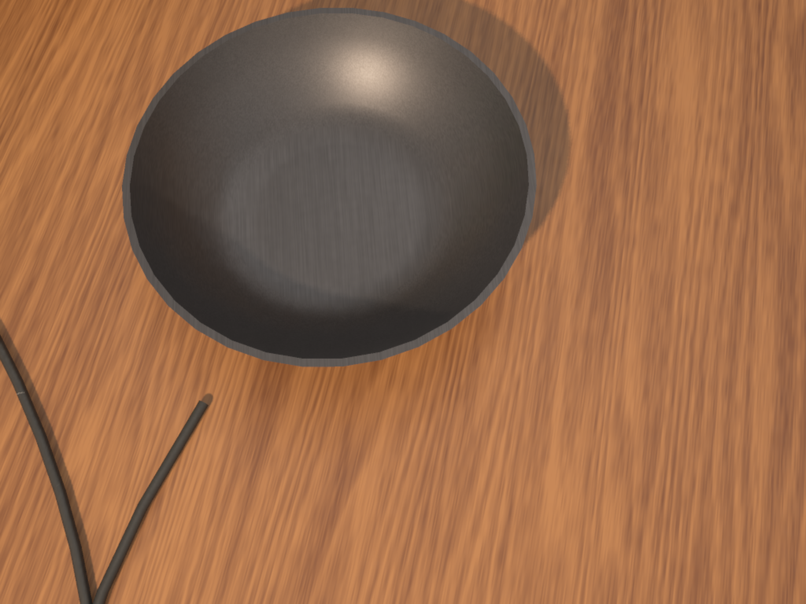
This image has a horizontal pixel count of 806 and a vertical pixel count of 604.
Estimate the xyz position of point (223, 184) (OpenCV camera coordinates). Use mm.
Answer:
(-78, -51, 355)

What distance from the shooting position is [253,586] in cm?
30.1

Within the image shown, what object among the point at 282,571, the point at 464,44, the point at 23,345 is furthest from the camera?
the point at 464,44

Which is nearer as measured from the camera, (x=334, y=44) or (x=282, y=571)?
(x=282, y=571)

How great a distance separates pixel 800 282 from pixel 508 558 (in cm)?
16.9

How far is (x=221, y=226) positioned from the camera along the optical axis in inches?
13.70

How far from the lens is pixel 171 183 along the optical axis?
0.339 m

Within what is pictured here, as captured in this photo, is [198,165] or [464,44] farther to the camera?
[464,44]

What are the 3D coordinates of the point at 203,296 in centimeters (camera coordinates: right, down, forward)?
(-7.7, -0.2, 31.9)

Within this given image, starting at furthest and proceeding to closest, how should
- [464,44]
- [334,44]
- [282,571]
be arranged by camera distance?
[464,44] > [334,44] > [282,571]

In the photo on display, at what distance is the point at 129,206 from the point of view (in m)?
0.316

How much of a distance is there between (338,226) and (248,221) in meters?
0.039

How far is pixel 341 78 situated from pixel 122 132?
0.103m

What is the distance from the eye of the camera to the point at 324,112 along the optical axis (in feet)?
1.212

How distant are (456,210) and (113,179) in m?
0.153

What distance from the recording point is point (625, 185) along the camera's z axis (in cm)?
36.3

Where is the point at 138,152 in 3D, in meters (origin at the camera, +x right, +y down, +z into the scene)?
(-0.105, -0.059, 0.327)

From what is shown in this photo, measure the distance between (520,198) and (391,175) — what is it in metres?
0.066

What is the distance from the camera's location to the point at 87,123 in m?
0.377

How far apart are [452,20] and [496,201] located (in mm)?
116

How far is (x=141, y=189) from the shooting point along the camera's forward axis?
0.325 m

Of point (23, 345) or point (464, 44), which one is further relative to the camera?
point (464, 44)

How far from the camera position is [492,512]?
31.0cm
